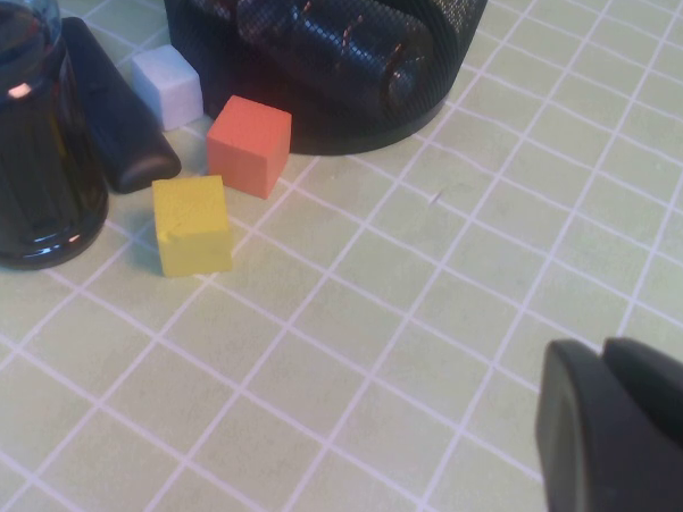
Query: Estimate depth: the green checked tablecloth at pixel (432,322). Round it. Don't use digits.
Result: thirty-six centimetres
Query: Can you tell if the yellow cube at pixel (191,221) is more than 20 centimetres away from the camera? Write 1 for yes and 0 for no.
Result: 1
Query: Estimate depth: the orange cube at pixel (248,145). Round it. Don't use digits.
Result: thirty-seven centimetres
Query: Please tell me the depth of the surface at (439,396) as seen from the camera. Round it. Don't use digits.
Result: thirty-four centimetres
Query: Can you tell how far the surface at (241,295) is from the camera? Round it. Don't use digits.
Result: thirty-six centimetres
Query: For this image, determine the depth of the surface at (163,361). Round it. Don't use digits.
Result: thirty-three centimetres
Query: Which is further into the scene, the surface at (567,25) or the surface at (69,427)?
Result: the surface at (567,25)
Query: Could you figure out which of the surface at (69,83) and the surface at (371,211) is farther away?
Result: the surface at (371,211)
